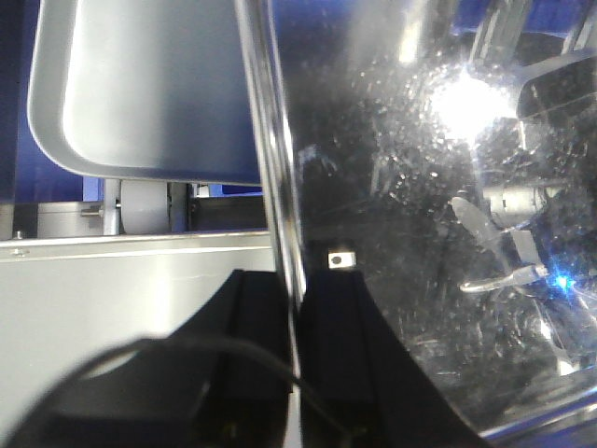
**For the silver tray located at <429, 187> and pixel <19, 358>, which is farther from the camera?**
Pixel <19, 358>, it's more distant.

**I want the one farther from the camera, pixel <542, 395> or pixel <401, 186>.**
Pixel <542, 395> is farther.

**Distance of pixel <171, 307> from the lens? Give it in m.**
Somewhere near 0.281 meters.

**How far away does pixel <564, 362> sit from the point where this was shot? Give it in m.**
Depth: 0.177 meters.

